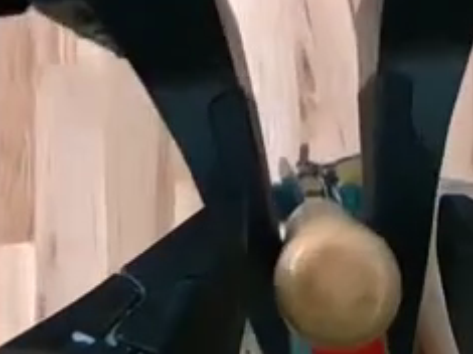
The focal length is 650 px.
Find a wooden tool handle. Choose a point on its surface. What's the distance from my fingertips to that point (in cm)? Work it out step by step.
Where the fingertips would meet: at (351, 235), depth ≈ 11.0 cm
Wooden tool handle: at (335, 270), depth ≈ 8.7 cm
Forward = object depth - fingertip depth = 8.7 - 11.0 = -2.3 cm
Right of the fingertips ≈ -0.4 cm
Down from the fingertips ≈ 0.1 cm
Distance = sqrt(forward^2 + right^2 + down^2) = sqrt((-2.3)^2 + (-0.4)^2 + 0.1^2) = 2.3 cm
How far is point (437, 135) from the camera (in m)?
0.11
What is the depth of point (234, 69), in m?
0.11
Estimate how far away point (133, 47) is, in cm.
11.2
